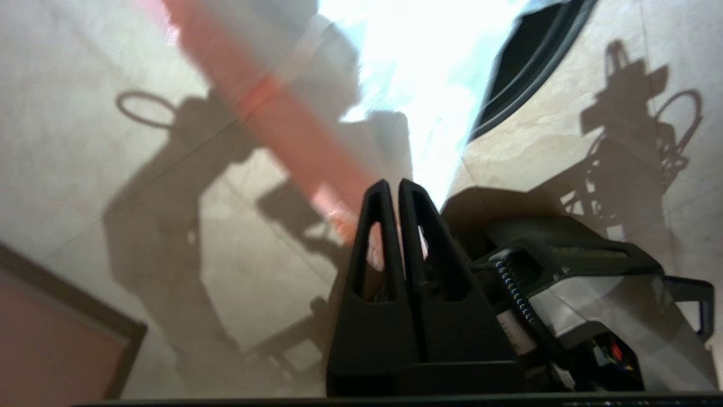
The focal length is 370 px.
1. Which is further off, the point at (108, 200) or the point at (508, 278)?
the point at (108, 200)
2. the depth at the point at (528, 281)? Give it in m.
approximately 0.386 metres
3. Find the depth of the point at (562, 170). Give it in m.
approximately 0.614 metres
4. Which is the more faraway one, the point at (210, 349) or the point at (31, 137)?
the point at (210, 349)
